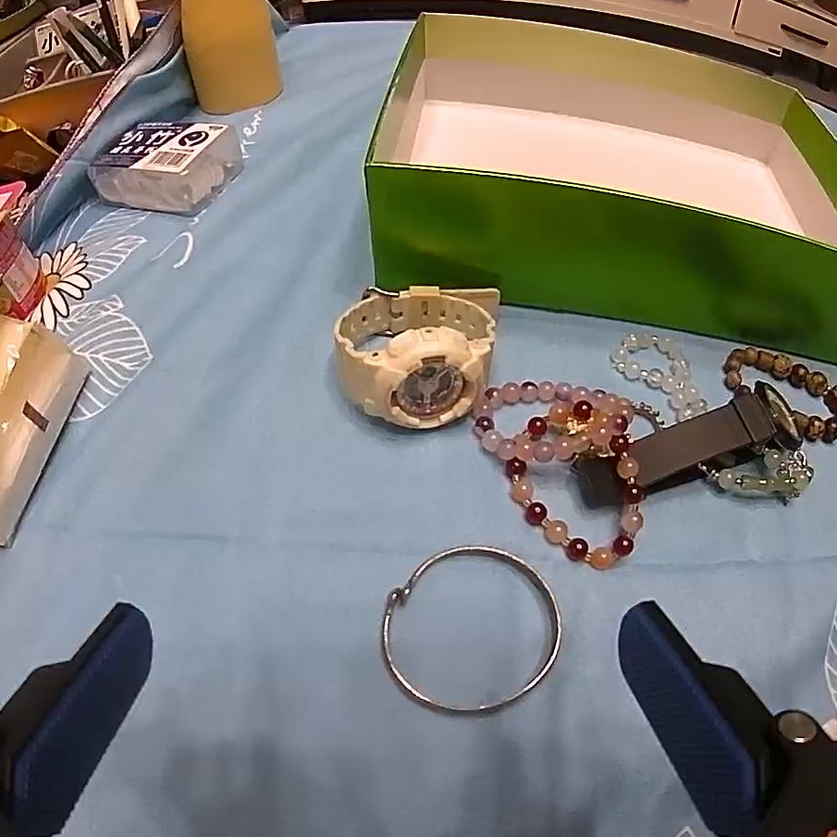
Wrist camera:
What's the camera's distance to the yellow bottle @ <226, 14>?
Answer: About 30.7 centimeters.
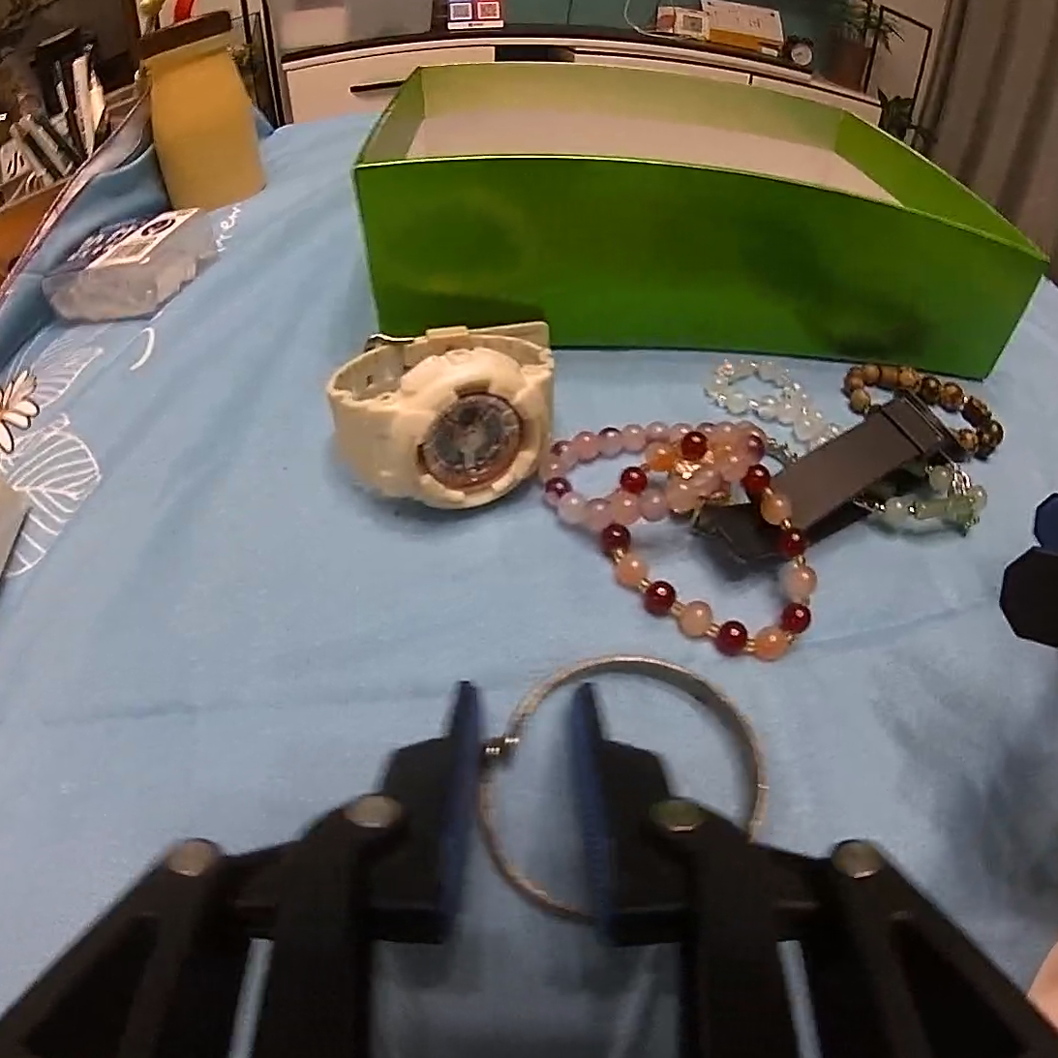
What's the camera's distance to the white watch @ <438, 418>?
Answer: About 13.8 centimeters.
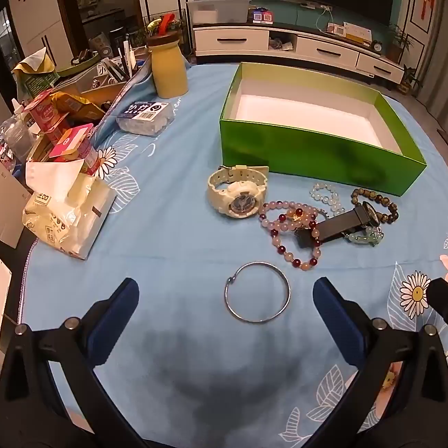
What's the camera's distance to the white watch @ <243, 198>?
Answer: About 21.3 centimeters.
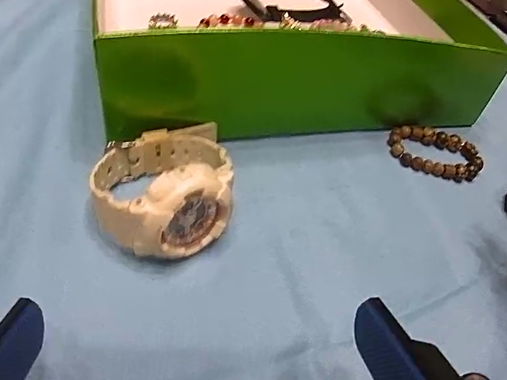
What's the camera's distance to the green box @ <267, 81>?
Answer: About 19.2 centimeters.
